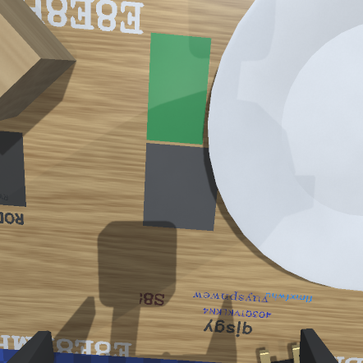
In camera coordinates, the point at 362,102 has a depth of 206 mm.
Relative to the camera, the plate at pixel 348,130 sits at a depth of 211 mm.
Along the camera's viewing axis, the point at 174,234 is 240 mm out.
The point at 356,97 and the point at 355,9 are 46 mm apart.
